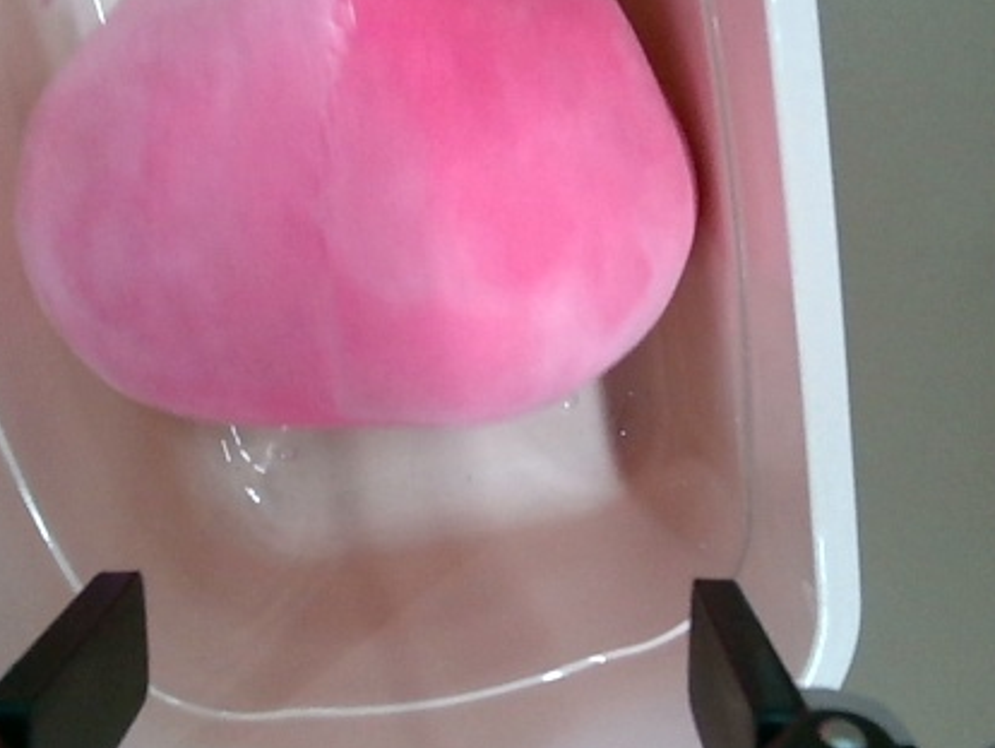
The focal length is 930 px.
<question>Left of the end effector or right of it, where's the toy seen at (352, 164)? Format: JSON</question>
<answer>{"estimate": "left"}</answer>
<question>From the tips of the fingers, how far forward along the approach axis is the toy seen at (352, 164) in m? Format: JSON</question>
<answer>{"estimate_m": 0.050}</answer>
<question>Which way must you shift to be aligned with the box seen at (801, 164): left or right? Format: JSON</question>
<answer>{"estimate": "right"}</answer>
